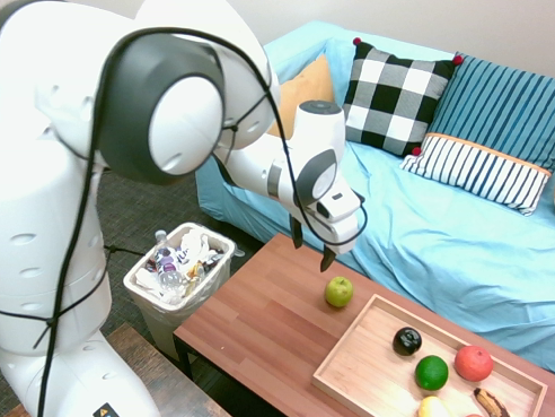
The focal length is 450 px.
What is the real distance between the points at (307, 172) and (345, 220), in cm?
15.8
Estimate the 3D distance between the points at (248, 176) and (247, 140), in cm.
20.3
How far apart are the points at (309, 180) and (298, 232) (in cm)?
28.2
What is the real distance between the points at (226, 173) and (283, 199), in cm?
10.9
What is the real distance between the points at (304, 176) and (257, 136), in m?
0.173
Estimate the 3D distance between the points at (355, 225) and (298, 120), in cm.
21.6
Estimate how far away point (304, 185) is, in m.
0.673
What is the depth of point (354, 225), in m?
0.794
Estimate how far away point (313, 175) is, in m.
0.670
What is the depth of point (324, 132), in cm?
69.1
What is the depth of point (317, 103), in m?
0.715
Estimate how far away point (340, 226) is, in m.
0.780
